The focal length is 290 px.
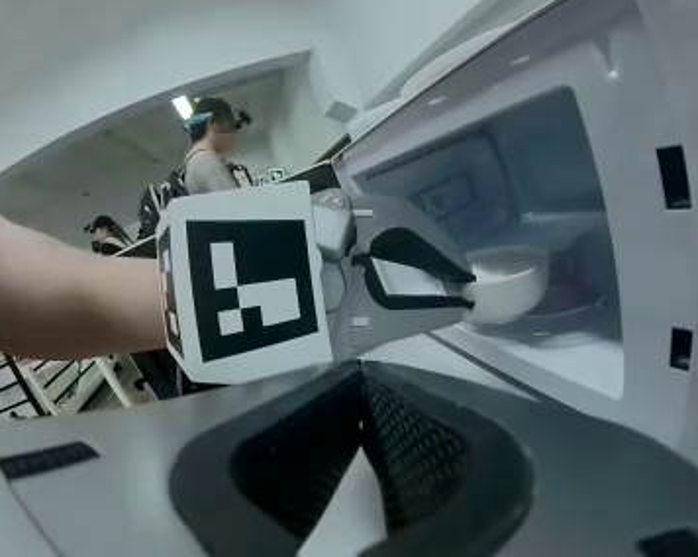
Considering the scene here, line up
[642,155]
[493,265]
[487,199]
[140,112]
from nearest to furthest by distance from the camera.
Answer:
[642,155]
[493,265]
[487,199]
[140,112]

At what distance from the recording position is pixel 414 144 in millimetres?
200

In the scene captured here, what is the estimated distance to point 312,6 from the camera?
1.89 m

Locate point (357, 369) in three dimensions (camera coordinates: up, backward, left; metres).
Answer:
(-0.033, -0.107, -0.003)

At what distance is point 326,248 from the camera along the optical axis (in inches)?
5.66

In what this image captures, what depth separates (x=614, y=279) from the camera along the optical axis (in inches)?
8.68

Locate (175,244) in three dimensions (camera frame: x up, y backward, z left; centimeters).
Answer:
(1.1, -10.3, 6.5)

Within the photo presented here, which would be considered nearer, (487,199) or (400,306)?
(400,306)

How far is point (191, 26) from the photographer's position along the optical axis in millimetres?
1674

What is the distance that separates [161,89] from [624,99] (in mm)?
2647

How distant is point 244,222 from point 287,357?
60 millimetres

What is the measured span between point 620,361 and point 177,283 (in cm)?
25.9

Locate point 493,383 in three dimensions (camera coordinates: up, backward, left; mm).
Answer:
(-105, -268, -136)

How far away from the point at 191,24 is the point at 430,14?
6.260ft

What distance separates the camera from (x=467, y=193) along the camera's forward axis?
0.44 metres

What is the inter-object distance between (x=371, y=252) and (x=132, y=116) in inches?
111.70

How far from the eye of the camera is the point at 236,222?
0.12m

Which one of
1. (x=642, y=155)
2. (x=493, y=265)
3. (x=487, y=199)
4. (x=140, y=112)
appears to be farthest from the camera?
(x=140, y=112)

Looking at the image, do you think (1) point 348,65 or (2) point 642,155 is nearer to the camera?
(2) point 642,155

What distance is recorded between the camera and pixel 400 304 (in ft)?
0.64

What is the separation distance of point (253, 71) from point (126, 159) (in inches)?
122.64

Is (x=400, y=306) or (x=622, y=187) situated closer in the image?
(x=622, y=187)

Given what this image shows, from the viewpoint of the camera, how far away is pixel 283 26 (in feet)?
6.18
